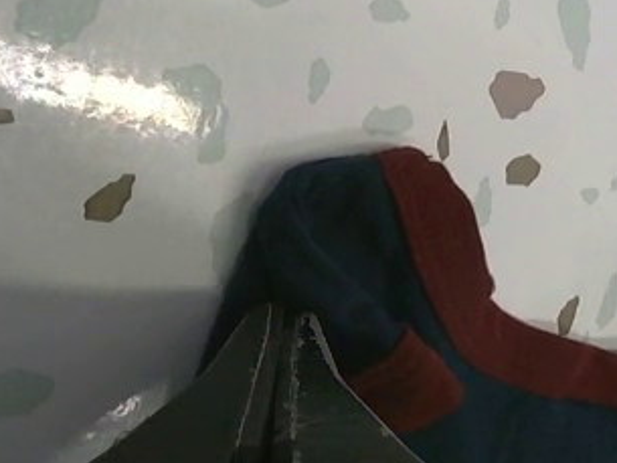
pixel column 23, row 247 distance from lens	126 millimetres
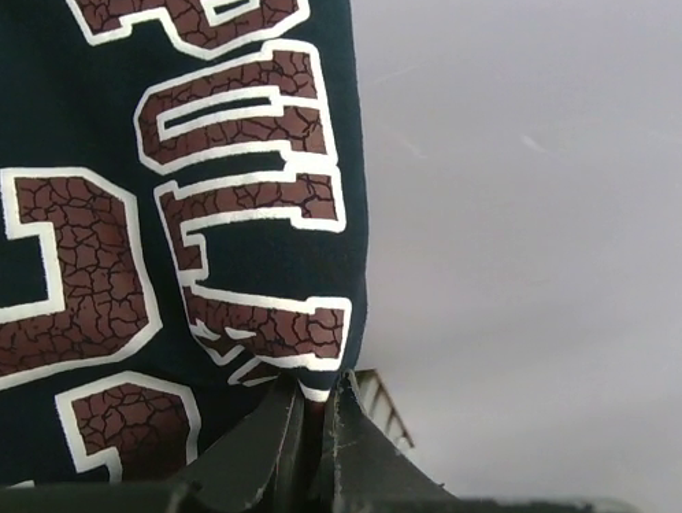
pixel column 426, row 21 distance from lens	270 millimetres
